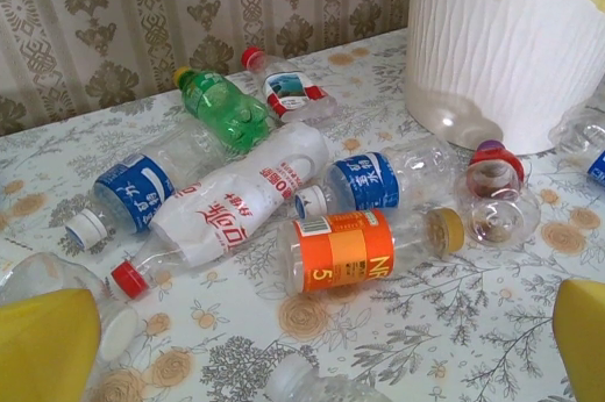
Q1. Could you estimate how far the red cap at column 129, row 280 is from the camera, in metres?
A1. 0.365 meters

Q2. Measure how far the blue-capped bottle at column 414, row 174 is from the gripper's fingertips. [metres]
A2. 0.358 meters

Q3. What's the fingertip-to-target distance if the target is the green-labelled bottle at column 233, row 114, in metres?
A3. 0.426 meters

Q4. Exercise: find the lateral displacement from the fingertips to the red cap at column 129, row 280. [metres]
A4. left 0.151 meters

